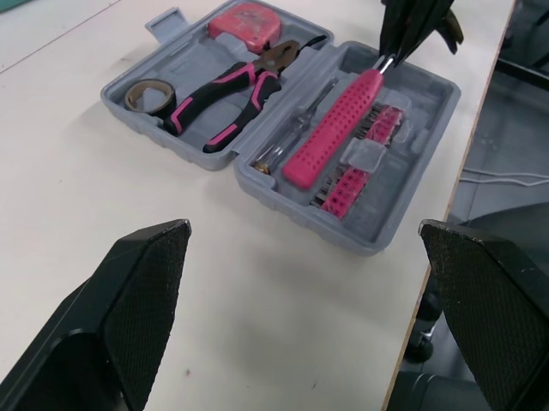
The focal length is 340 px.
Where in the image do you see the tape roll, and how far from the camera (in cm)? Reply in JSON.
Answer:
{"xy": [144, 92], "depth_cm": 28.4}

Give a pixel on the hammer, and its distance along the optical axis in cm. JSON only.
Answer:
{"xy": [339, 121], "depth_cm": 26.0}

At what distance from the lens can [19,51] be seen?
314mm

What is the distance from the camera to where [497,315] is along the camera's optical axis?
0.226ft

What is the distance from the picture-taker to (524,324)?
62 mm

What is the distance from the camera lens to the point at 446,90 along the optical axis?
1.020ft

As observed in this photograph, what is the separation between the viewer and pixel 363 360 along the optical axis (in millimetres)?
196

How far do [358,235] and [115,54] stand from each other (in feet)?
0.912

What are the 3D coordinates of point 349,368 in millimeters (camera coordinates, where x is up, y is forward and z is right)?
(-95, 193, 42)

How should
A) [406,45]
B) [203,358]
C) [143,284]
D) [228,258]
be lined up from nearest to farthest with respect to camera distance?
1. [143,284]
2. [203,358]
3. [228,258]
4. [406,45]

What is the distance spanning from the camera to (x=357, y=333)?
203 mm

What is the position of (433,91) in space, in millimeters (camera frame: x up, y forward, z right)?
(104, 312, 146)

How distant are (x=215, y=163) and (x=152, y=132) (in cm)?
5.5

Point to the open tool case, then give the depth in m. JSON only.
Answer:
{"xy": [167, 19], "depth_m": 0.307}

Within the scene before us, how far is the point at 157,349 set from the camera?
2.98 inches

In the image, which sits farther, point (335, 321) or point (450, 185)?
point (450, 185)

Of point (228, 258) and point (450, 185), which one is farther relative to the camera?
point (450, 185)

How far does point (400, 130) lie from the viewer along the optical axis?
280mm

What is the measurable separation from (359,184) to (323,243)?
0.051 metres

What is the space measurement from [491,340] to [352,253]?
15.9 centimetres
